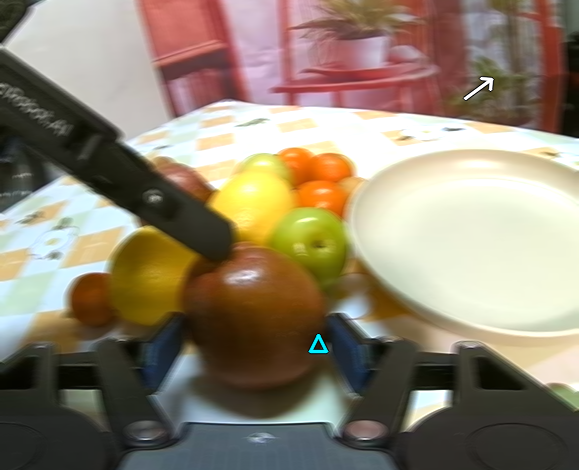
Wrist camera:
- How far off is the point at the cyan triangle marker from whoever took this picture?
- ~13.1 cm
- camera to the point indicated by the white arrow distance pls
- ~91.8 cm
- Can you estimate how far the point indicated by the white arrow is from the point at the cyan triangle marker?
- ~111.1 cm
